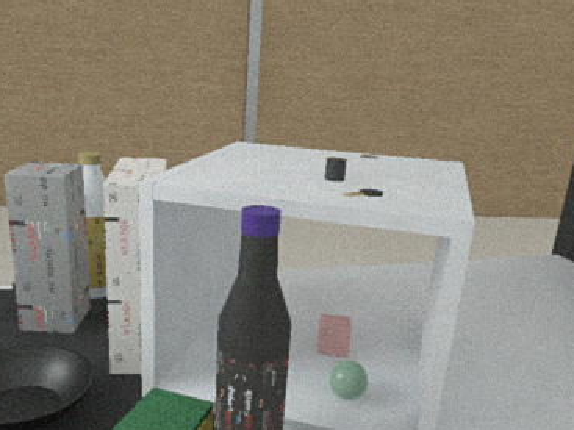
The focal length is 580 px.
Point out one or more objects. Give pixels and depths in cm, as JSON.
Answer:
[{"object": "box", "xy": [49, 246], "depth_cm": 66.3}, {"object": "bowl", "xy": [16, 388], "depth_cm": 56.4}, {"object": "block", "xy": [335, 335], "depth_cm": 66.0}]

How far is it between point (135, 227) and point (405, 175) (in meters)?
0.286

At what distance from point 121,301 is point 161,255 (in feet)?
0.277

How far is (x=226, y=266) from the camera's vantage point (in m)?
0.755

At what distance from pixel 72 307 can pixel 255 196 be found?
1.095 feet

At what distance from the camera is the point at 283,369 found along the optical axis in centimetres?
45.8

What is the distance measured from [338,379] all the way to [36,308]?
0.383 meters

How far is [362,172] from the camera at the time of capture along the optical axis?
625 millimetres

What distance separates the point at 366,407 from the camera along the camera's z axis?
0.572 metres

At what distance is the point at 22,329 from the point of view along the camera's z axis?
2.263ft

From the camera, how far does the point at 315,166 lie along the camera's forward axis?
2.113 ft

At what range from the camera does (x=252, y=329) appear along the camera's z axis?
0.435 metres

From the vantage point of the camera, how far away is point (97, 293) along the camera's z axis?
2.631 feet

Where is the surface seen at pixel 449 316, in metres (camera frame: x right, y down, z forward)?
(0.132, 0.084, 0.479)

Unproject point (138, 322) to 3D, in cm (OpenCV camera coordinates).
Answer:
(-16.0, 11.6, 60.1)
